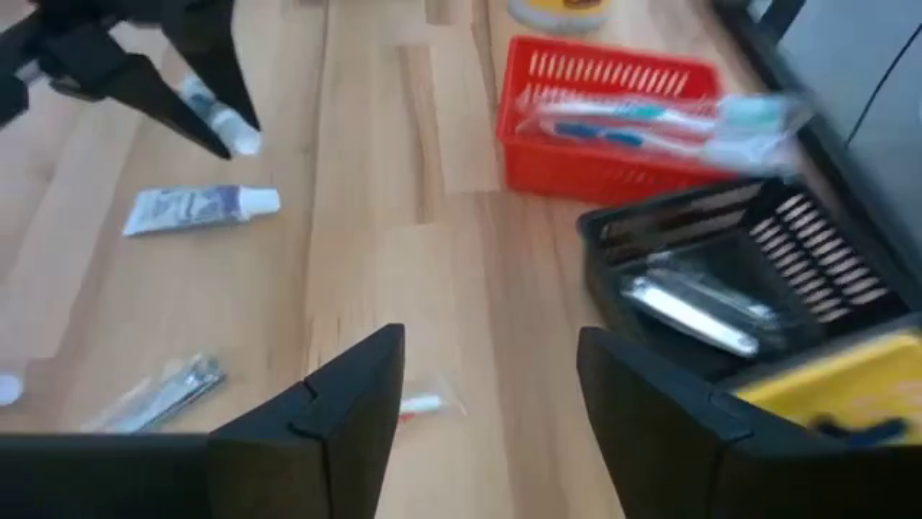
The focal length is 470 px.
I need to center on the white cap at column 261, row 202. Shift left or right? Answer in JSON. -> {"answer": "left"}
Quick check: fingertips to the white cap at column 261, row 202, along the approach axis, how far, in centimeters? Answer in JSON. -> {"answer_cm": 20.7}
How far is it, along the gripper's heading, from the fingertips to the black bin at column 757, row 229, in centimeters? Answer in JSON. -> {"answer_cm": 21.2}
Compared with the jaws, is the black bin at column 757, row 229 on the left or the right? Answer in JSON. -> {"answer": "right"}
